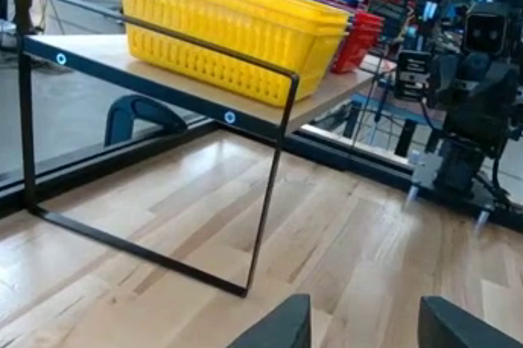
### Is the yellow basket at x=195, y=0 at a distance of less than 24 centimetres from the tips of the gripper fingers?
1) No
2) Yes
1

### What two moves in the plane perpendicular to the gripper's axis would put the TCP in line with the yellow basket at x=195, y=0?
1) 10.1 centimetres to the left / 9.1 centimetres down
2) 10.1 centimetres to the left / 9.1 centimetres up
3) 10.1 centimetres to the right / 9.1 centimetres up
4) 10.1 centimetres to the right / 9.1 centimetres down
2

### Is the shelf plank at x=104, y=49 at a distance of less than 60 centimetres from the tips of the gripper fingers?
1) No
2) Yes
2

